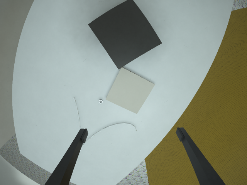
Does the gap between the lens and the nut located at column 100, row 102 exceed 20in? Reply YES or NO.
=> NO
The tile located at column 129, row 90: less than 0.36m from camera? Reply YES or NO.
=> YES
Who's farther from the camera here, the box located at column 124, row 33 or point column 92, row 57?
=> Point column 92, row 57
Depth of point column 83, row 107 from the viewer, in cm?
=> 30.0cm
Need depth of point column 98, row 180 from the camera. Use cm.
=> 43.2cm
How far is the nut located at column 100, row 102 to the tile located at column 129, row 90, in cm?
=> 8.1cm
